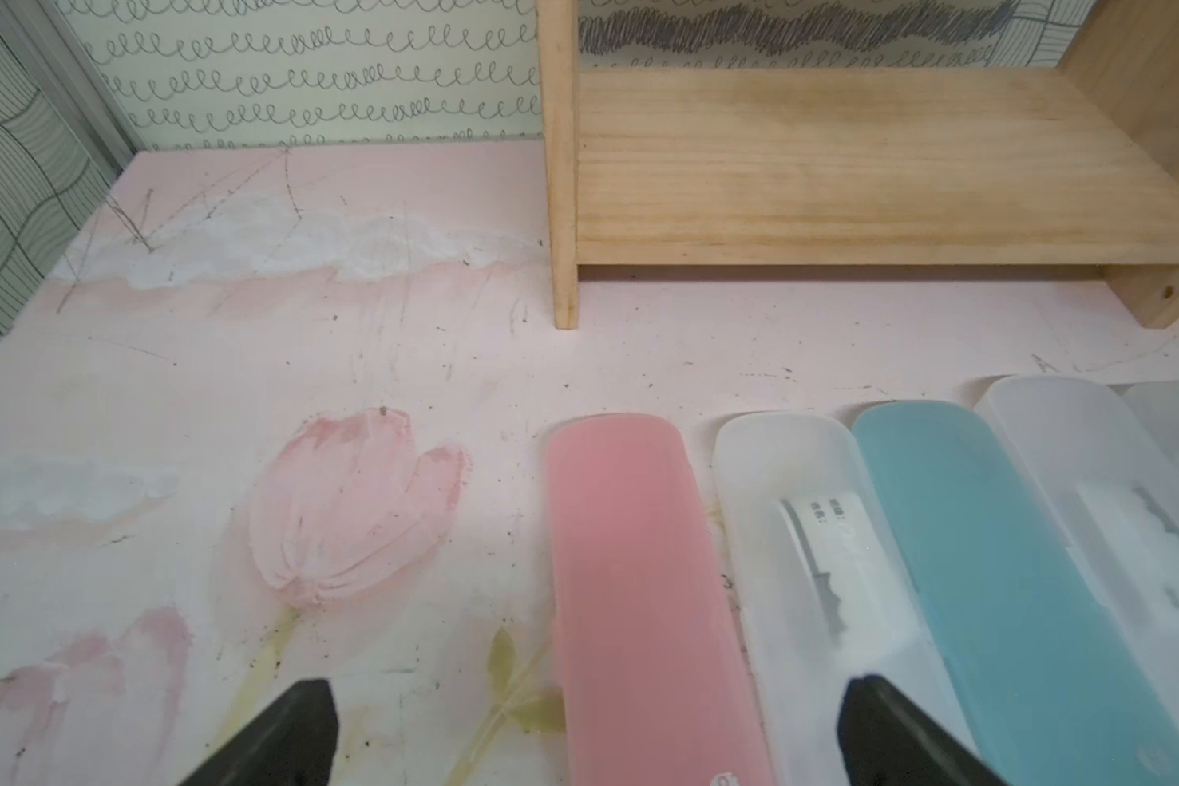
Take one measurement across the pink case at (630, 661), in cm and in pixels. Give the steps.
Actual size ≈ 8.0 cm
Opposite edges: (556, 670), (741, 650)
Apparent size = √((741 − 556)² + (670 − 650)²) = 186 px
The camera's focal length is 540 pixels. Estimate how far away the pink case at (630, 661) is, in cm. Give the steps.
Depth = focal length × actual size / apparent size = 540 × 8.0 / 186 = 23.2 cm
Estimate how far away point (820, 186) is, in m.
0.329
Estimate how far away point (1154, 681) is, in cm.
21.9
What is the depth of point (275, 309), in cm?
36.2
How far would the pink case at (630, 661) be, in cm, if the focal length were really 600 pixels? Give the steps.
Depth = focal length × actual size / apparent size = 600 × 8.0 / 186 = 25.8 cm
